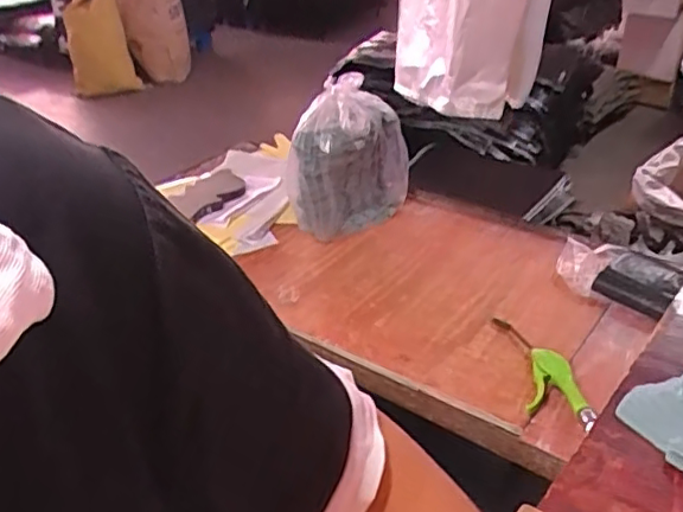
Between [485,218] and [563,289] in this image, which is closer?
[563,289]

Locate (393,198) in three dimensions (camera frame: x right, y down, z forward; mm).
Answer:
(99, -111, 1321)

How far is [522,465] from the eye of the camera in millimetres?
828

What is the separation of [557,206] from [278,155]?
3.781 feet

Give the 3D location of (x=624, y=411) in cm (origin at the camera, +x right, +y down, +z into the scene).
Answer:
(23.8, 13.1, 57.7)

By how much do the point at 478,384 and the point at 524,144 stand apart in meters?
1.802

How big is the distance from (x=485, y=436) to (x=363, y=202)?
558 mm

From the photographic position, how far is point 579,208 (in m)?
2.152

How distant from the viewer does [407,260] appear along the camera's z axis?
1.197 m

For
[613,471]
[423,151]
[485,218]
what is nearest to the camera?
[613,471]

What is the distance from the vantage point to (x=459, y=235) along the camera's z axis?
126.0 centimetres

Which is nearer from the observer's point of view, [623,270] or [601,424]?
[601,424]

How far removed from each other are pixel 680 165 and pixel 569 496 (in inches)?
76.61

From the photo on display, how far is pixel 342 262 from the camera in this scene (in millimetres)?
1253

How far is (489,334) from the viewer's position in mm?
1020

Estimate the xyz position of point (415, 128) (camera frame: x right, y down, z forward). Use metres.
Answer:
(0.310, -0.533, 2.870)

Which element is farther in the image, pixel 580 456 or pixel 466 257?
pixel 466 257

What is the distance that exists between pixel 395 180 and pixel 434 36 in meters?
0.441

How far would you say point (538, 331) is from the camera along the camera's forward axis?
1018mm

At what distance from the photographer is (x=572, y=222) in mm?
2140

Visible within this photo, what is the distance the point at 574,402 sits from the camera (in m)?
0.856

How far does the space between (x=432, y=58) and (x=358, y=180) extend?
0.408 meters

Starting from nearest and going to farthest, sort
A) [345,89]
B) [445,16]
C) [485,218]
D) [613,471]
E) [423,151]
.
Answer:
[613,471]
[445,16]
[345,89]
[485,218]
[423,151]
